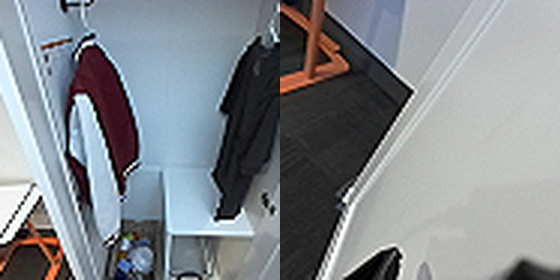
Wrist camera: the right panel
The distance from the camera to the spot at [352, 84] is 1136 mm.
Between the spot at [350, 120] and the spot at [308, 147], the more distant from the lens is the spot at [350, 120].
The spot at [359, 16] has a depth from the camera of 1128 mm.
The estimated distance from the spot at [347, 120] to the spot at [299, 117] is 165 mm.
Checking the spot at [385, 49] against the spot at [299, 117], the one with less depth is the spot at [299, 117].
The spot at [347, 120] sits 1015 mm from the camera.
